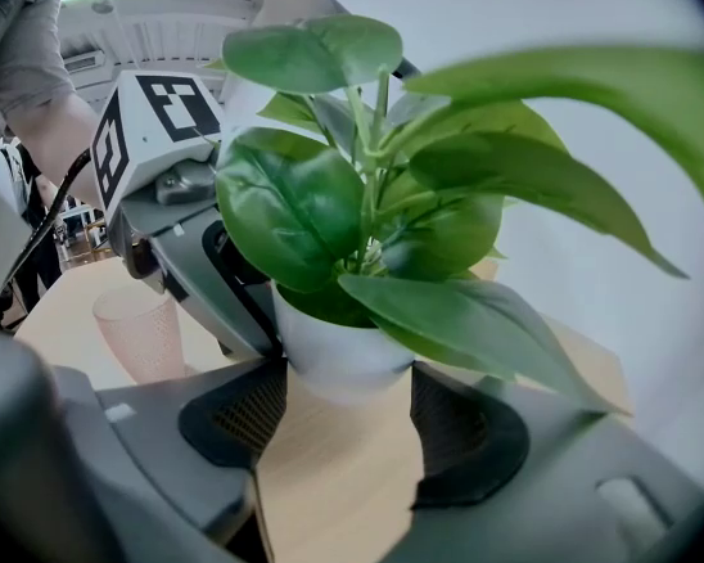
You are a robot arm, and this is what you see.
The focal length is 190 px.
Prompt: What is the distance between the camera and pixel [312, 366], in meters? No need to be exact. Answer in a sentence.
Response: Pixel [312, 366] lies at roughly 0.09 meters from the camera.

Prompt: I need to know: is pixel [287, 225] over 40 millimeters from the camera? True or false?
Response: True

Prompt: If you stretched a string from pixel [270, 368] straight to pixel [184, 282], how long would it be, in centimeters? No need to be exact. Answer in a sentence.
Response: The Euclidean distance from pixel [270, 368] to pixel [184, 282] measures 5 centimeters.

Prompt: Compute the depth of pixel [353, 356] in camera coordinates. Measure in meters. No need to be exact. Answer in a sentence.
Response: The camera is separated from pixel [353, 356] by 0.08 meters.

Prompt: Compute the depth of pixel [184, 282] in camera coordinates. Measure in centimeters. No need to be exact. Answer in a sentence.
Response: Relative to the camera, pixel [184, 282] sits at a depth of 7 centimeters.

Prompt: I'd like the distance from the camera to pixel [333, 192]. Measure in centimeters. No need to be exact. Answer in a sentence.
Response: The z-distance from the camera to pixel [333, 192] is 6 centimeters.

